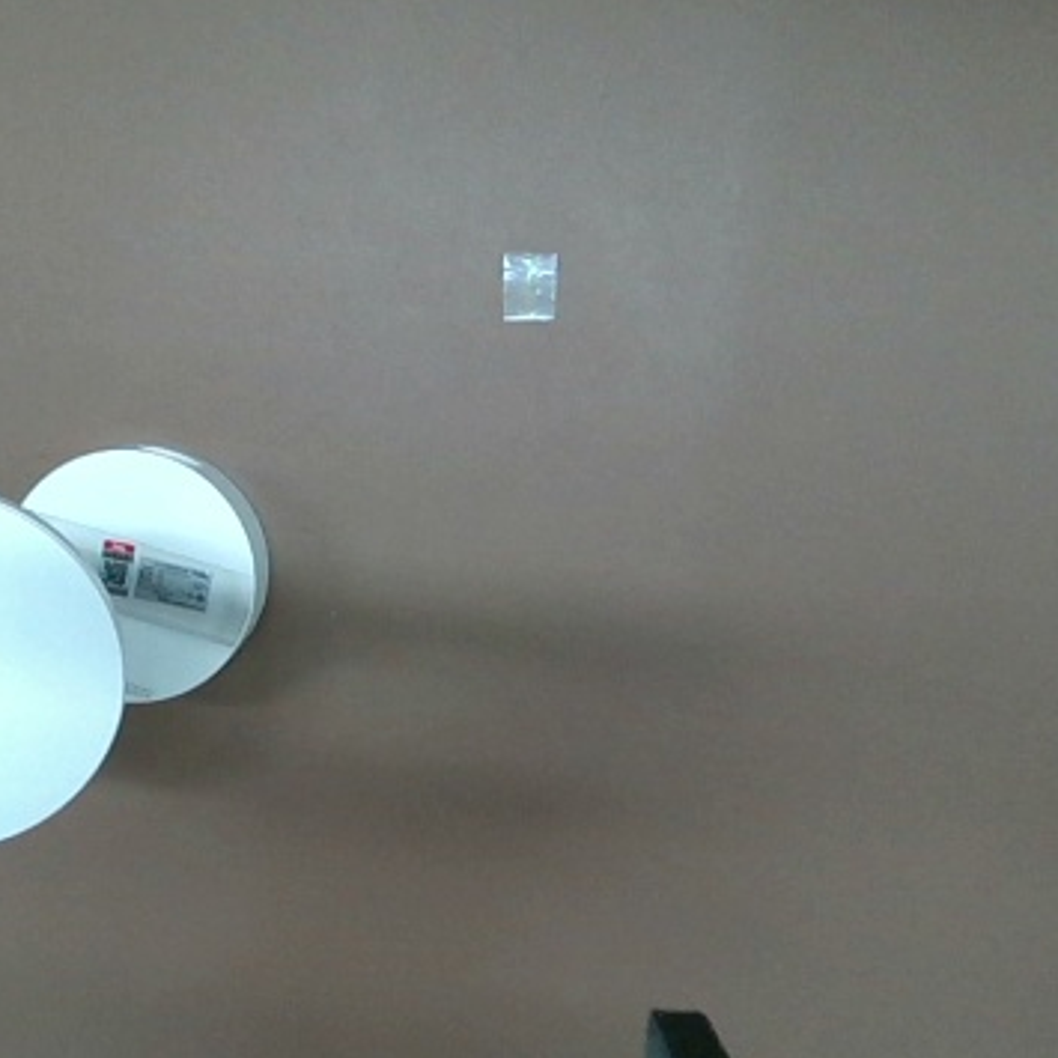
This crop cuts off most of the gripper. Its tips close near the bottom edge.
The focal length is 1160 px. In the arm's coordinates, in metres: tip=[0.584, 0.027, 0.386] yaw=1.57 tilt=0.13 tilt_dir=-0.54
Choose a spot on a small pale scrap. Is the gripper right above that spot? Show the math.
Small pale scrap: pixel (529, 272)
Spot straight below the gripper: (417, 562)
Error right in the picture: about 0.052 m
Error up in the picture: about 0.132 m
Picture right, in the arm's axes = (cos(yaw), sin(yaw)) = (cos(1.57), sin(1.57)) = (0.001, 1.000)
Picture up, in the arm's axes = (-sin(yaw), cos(yaw)) = (-1.000, 0.001)
Move = error right * picture right + error up * picture up = 0.052 * (0.001, 1.000) + 0.132 * (-1.000, 0.001) = (-0.132, 0.052) m
Target = tip + move = (0.584, 0.027) + (-0.132, 0.052) = (0.452, 0.079) m
Distance to move = sqrt((-0.132)^2 + 0.052^2) = 0.142 m
Lined up (within 0.02 m)? 0.142 >= 0.02, so no
